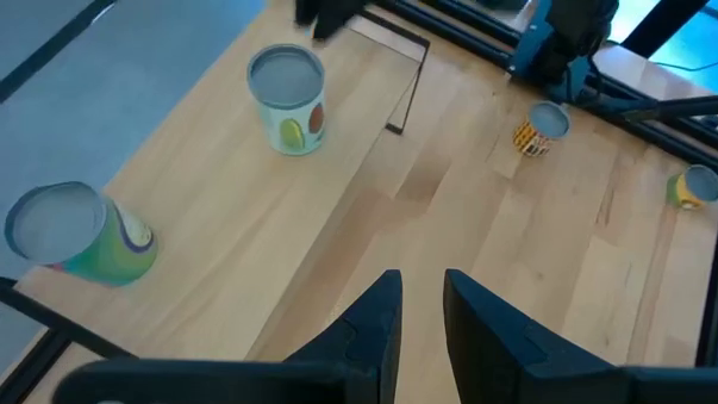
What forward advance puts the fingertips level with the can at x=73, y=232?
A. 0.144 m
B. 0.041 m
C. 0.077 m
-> A. 0.144 m
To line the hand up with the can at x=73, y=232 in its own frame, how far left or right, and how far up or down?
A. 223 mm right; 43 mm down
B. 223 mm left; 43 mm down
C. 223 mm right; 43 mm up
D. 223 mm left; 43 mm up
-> B. 223 mm left; 43 mm down
